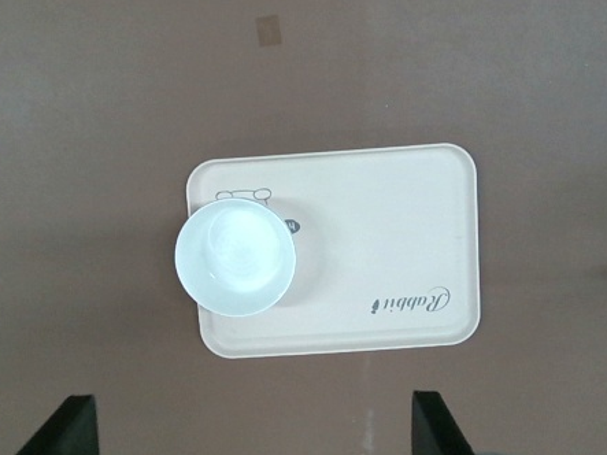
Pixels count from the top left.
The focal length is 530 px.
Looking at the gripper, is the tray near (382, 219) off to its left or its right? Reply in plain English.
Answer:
To line up with the tray near (382, 219), the gripper must shift right.
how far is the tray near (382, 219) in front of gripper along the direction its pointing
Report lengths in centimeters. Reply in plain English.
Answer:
The forward distance from the fingertips along the gripper's pointing direction to the tray near (382, 219) is 40.8 cm.
